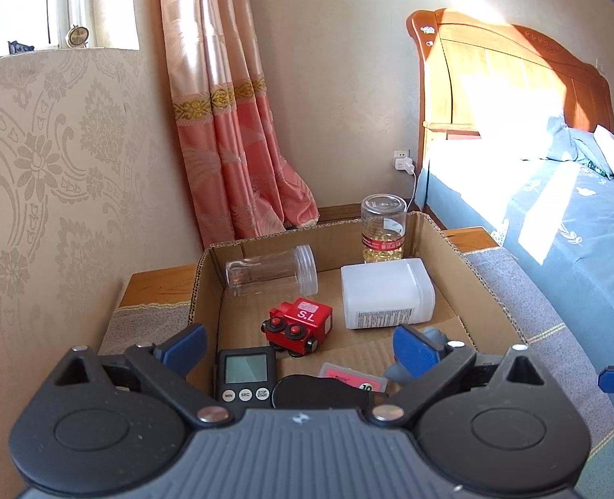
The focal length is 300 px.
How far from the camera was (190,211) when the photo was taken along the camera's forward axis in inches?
31.06

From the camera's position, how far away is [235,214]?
833 mm

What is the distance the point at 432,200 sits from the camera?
3.939 feet

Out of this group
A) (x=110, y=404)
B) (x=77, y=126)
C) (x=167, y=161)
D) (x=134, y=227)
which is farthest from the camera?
(x=167, y=161)

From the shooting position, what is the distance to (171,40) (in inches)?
20.52

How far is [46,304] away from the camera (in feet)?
0.721

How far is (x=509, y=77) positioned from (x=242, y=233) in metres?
1.418

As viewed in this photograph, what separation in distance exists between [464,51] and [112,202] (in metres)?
1.417

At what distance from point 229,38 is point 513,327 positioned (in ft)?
2.858

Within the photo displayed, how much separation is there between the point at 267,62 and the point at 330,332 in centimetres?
116.9

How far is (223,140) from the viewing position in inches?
27.65

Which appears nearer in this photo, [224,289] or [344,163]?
[224,289]

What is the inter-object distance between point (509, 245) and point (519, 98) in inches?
33.84

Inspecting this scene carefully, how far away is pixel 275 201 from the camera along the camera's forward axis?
105.2cm

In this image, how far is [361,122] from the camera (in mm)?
1261

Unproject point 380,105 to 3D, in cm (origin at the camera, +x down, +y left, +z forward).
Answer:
(-66.0, -33.8, 122.3)

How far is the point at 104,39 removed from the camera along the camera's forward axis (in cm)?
40.4

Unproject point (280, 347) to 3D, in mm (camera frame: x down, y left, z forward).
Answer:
(89, 24, 258)

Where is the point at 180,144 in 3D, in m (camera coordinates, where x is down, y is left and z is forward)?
(-0.274, 0.325, 0.688)

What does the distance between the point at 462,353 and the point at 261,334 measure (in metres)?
0.223

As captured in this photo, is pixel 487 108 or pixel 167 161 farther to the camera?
pixel 487 108

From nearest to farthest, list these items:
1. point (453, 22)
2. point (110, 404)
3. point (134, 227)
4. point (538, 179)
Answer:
1. point (110, 404)
2. point (134, 227)
3. point (538, 179)
4. point (453, 22)

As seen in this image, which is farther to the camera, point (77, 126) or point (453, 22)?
point (453, 22)
